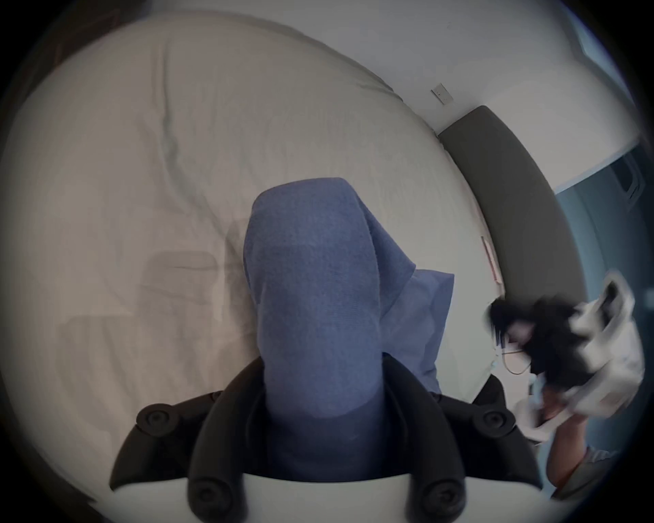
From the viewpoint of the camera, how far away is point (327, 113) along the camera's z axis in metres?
0.25

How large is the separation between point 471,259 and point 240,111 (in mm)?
599

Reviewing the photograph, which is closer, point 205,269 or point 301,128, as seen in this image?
point 205,269

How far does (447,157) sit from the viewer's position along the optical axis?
0.90 m

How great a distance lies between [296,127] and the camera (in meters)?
0.20

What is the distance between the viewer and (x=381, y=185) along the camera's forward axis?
25.7 cm

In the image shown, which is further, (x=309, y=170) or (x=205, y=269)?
(x=309, y=170)

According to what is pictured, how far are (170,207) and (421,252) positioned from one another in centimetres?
29.8

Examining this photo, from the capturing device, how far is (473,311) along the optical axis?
1.149 feet

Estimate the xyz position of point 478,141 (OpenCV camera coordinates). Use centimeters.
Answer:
(99.4, -79.4, 84.8)

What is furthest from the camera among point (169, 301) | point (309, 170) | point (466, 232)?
point (466, 232)

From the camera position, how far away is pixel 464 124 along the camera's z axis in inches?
36.18

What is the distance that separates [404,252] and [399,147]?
30.2cm

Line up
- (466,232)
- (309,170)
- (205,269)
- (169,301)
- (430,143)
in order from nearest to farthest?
(169,301), (205,269), (309,170), (466,232), (430,143)

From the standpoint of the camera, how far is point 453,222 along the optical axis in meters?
0.43

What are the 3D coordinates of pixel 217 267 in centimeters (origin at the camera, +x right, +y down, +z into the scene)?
(-7.0, 0.4, 11.1)

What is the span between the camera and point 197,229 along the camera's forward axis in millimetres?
110

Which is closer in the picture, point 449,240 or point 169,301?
point 169,301

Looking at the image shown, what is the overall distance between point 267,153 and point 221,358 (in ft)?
0.57

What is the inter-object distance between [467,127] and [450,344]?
1.49m

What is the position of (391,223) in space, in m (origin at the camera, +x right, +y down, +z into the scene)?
(0.082, -0.050, 0.238)

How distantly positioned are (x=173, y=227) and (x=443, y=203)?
1.748 ft

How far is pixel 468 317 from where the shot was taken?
32.0 cm
